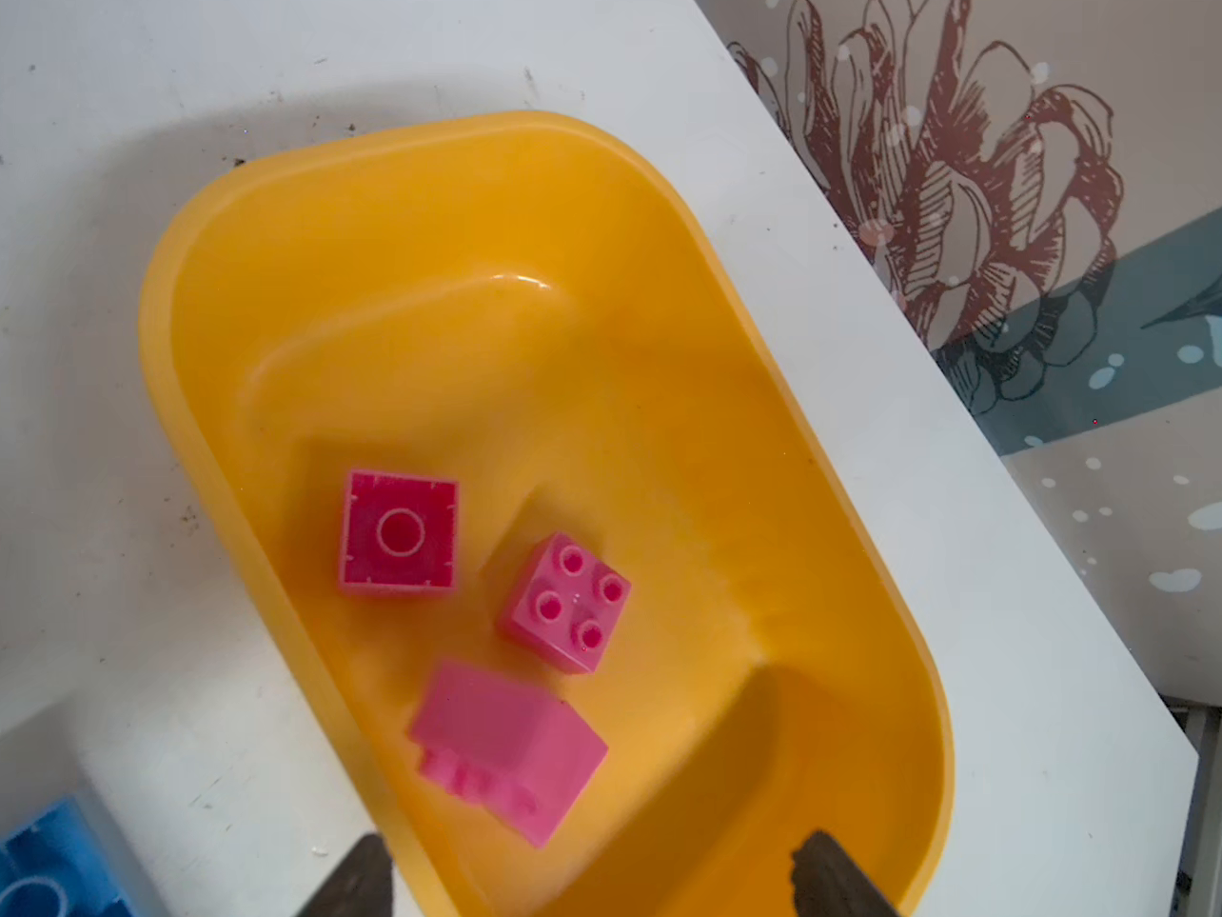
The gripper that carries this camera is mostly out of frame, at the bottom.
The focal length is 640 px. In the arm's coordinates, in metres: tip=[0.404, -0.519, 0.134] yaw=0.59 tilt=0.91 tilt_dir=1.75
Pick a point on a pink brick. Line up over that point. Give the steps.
Pink brick: pixel (515, 751)
Going straight down, the gripper lands at: (415, 808)
Gap right in the image ≈ 0.018 m
Gap up in the image ≈ 0.014 m
Image right, in the arm's axes = (cos(yaw), sin(yaw)) = (cos(0.59), sin(0.59)) = (0.831, 0.556)
Image up, in the arm's axes = (-sin(yaw), cos(yaw)) = (-0.556, 0.831)
Move = gap right × image right + gap up × image up = 0.018 × (0.831, 0.556) + 0.014 × (-0.556, 0.831) = (0.007, 0.022) m
Goal = tip + move = (0.404, -0.519) + (0.007, 0.022) = (0.411, -0.497) m
Distance to move = √(0.007² + 0.022²) = 0.023 m
Already lined up (within 0.02 m)? 0.023 ≥ 0.02, so no
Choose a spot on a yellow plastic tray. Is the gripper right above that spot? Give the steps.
Yellow plastic tray: pixel (452, 299)
Going straight down, the gripper lands at: (415, 808)
Gap right in the image ≈ -0.002 m
Gap up in the image ≈ 0.158 m
Image right, in the arm's axes = (cos(yaw), sin(yaw)) = (cos(0.59), sin(0.59)) = (0.831, 0.556)
Image up, in the arm's axes = (-sin(yaw), cos(yaw)) = (-0.556, 0.831)
Move = gap right × image right + gap up × image up = -0.002 × (0.831, 0.556) + 0.158 × (-0.556, 0.831) = (-0.090, 0.130) m
Goal = tip + move = (0.404, -0.519) + (-0.090, 0.130) = (0.314, -0.389) m
Distance to move = √((-0.090)² + 0.130²) = 0.158 m
Lined up (within 0.02 m)? 0.158 ≥ 0.02, so no
